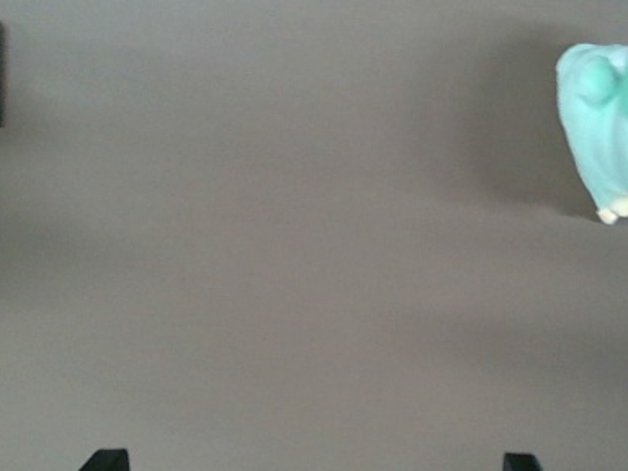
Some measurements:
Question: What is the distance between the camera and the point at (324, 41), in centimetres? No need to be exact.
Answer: 48 cm

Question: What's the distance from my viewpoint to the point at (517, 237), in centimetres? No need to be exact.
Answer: 50 cm

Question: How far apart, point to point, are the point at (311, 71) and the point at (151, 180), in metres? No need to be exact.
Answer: 0.16 m

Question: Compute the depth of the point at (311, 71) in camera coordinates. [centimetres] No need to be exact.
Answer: 49 cm

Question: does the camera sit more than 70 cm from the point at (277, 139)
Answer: no

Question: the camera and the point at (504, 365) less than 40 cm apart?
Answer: no

